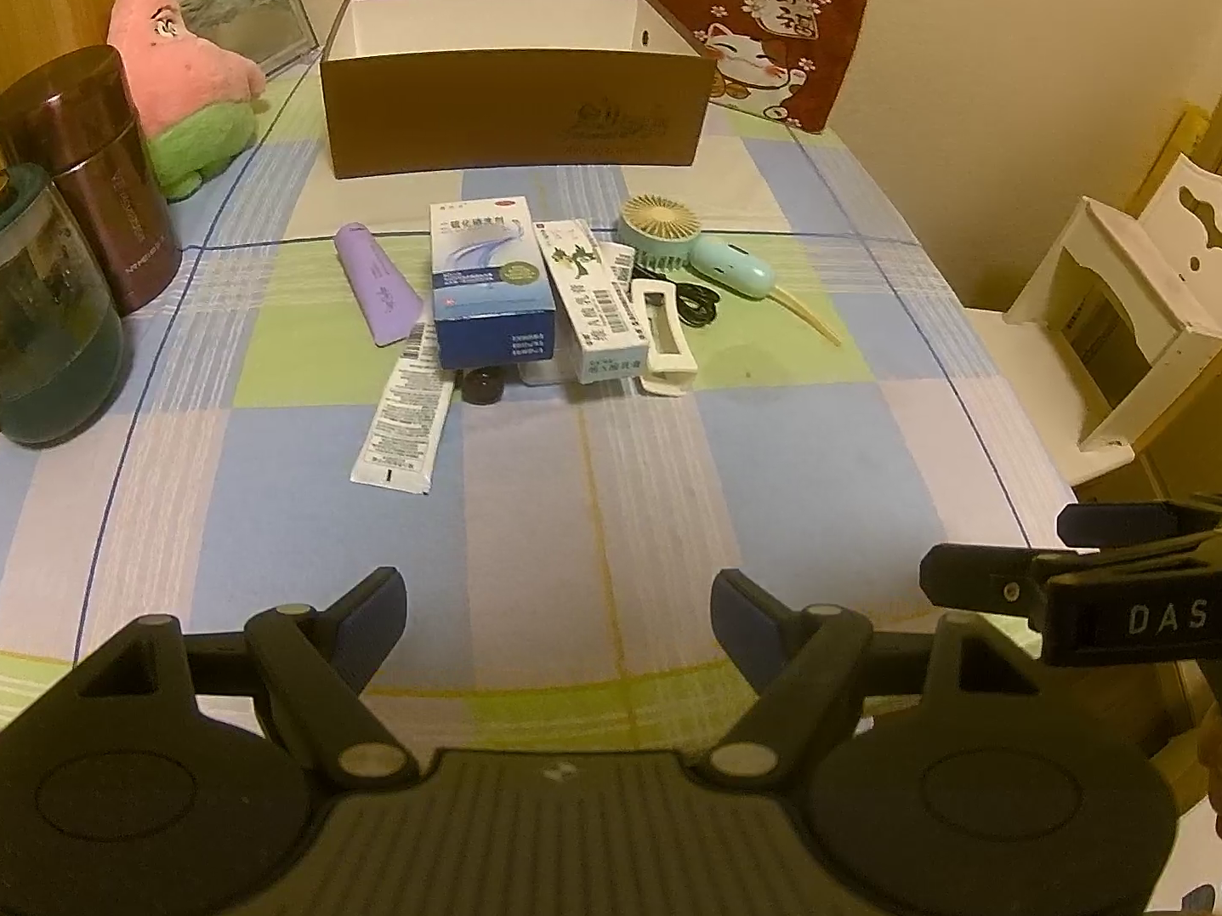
> Suppose a fan blew on the pink starfish plush near <195, 90> from the side that faces the centre of the picture. Which way would it get pushed, left or right?
Left.
> Viewed in portrait after an anticlockwise quarter-turn, does the pink starfish plush near <195, 90> lie toward the bottom or top?
Bottom.
